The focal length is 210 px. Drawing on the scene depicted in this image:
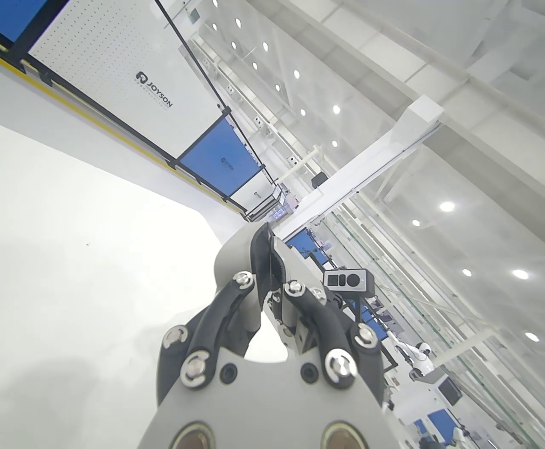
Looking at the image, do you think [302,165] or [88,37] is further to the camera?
[302,165]

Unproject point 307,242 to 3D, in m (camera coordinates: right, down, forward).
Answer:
(0.776, 0.099, 3.850)

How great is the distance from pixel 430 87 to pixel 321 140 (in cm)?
260.3

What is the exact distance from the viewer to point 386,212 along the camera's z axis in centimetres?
443.8

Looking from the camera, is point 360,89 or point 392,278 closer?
point 360,89

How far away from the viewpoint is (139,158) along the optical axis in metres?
2.071

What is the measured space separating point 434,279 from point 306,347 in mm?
5565

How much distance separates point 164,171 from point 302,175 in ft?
11.094

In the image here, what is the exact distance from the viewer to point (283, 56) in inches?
157.67

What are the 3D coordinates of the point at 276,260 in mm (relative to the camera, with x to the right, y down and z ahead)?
(5, 14, 116)

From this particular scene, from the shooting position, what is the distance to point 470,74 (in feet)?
6.403

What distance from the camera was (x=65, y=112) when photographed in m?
1.476

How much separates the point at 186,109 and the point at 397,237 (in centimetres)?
482.5

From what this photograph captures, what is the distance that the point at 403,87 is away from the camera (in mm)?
2405

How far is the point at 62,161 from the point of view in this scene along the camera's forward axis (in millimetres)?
331

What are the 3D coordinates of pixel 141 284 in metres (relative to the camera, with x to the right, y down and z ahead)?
(-0.211, 0.078, 0.319)

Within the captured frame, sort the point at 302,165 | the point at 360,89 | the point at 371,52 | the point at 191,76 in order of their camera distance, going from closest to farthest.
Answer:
the point at 191,76 < the point at 371,52 < the point at 360,89 < the point at 302,165

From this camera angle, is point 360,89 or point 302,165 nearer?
point 360,89

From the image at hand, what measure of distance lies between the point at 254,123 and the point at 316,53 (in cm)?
201.1

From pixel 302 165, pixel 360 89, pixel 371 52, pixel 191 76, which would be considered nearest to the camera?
pixel 191 76

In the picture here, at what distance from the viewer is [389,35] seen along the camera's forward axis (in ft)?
7.957

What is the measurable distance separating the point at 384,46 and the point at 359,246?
3930 millimetres

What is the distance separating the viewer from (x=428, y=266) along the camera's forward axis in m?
4.260
